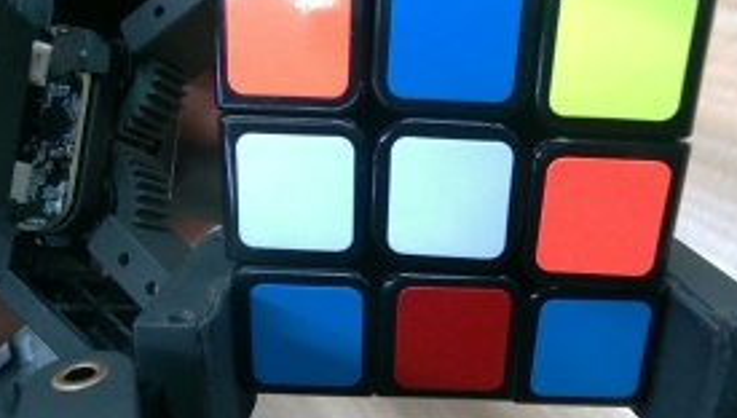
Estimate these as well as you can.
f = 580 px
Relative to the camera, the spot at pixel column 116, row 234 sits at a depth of 12.7 centimeters.
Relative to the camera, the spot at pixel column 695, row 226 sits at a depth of 19.8 centimeters.
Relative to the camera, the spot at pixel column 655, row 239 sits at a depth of 7.2 centimeters.
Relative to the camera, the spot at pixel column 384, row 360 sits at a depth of 7.8 centimeters.
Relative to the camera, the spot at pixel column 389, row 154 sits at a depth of 7.1 centimeters.
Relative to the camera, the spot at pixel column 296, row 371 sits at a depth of 7.9 centimeters.
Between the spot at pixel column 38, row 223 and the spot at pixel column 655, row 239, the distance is 12.1 centimeters.
